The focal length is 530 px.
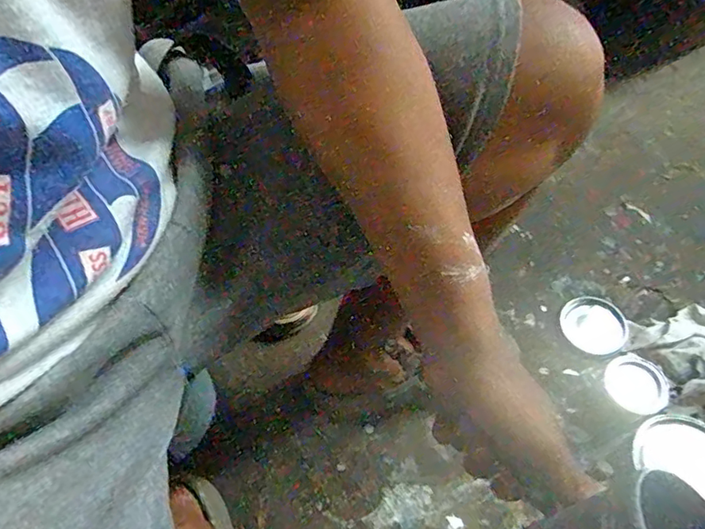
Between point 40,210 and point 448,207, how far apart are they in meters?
0.217

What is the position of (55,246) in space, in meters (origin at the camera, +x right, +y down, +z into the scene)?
(-0.155, -0.009, 0.277)

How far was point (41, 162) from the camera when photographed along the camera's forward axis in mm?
237

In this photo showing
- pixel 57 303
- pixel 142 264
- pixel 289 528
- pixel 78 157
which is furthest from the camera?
pixel 289 528

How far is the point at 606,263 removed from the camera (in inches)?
33.08

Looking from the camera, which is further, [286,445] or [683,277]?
[683,277]

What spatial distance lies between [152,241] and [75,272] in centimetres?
4.9

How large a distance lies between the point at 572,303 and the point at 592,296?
0.111 ft

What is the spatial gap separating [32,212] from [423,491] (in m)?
0.555

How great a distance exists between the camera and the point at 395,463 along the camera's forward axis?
66.8 cm

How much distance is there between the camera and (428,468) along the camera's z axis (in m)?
0.660

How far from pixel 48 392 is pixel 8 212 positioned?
0.353 feet

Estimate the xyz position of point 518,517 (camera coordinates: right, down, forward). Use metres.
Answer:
(0.199, 0.302, 0.635)

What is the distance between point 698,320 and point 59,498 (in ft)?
2.636

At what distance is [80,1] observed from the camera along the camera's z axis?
0.235m

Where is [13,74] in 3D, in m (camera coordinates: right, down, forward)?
(-0.132, -0.074, 0.206)

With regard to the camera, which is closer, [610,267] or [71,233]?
[71,233]

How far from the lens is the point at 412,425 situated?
2.256 feet

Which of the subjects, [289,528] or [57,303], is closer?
[57,303]

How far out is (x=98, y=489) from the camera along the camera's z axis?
1.016ft

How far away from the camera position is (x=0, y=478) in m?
0.285

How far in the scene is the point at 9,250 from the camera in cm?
24.2

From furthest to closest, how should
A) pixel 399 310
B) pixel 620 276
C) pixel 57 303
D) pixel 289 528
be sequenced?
pixel 620 276 > pixel 289 528 > pixel 399 310 > pixel 57 303
